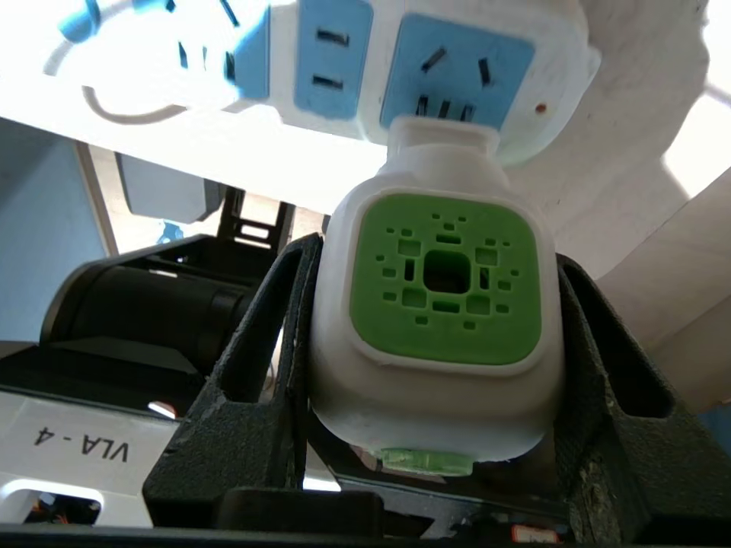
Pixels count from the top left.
**Question:** Give an estimate of the distance between the surface at 629,516 and the surface at 92,430. (Unit: cm) Roughly is fine.
**Answer:** 37

**Question:** I want to know how far the surface at 215,443 is from the camera. (Unit: cm) Roughly is fine.
**Answer:** 8

**Question:** How far is the surface at 54,196 from the surface at 13,282 in cm? Roughly is fine.
**Answer:** 22

**Question:** Tell me the distance between the surface at 173,272 and the surface at 510,294. (Unit: cm) Roughly is fine.
**Answer:** 50

**Question:** In this picture, how far from the camera is the surface at 629,516 in cm? Roughly is fine.
**Answer:** 8

**Question:** For this image, determine the depth of the surface at 13,282. (Unit: cm) Roughly is fine.
**Answer:** 103

**Question:** distance camera the surface at 510,294
(Unit: cm) Roughly is fine.
**Answer:** 10

